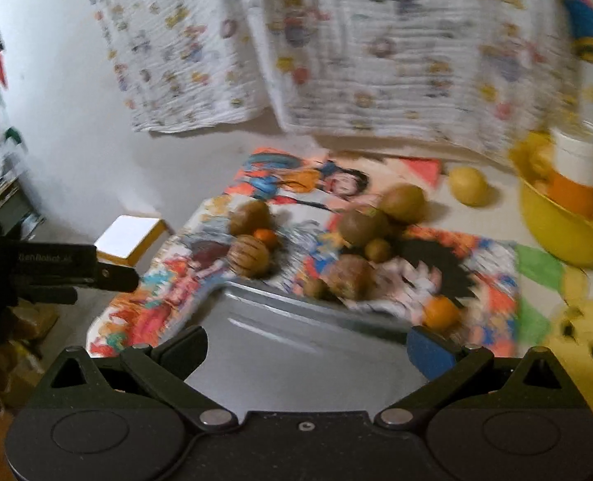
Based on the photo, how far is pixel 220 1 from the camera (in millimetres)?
397

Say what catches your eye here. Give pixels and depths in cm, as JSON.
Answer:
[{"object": "yellow bowl", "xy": [567, 226], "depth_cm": 23.1}, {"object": "brown oval fruit", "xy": [251, 218], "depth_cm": 44.1}, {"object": "striped round fruit", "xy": [248, 261], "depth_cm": 38.2}, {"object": "empty grey metal tray", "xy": [303, 349], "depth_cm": 30.6}, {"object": "lemon", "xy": [468, 186], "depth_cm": 38.1}]

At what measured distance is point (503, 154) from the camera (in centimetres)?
37.3

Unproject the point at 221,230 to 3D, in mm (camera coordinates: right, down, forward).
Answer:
(-123, -17, 497)

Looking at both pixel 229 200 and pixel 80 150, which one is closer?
pixel 229 200

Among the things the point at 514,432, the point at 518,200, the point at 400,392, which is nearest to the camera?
the point at 514,432

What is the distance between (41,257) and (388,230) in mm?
358

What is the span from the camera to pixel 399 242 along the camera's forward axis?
0.384 meters

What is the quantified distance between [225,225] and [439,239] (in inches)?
13.06

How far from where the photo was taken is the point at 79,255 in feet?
0.479

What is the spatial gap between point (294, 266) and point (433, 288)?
0.176 m

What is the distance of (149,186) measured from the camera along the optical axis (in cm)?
100.4

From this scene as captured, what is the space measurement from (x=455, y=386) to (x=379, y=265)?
309 millimetres

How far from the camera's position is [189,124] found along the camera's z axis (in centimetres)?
67.2

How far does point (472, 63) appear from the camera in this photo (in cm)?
31.4

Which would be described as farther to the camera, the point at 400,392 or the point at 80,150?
the point at 80,150

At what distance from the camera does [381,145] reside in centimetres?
48.6

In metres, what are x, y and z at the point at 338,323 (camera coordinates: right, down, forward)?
(0.044, 0.088, 0.316)
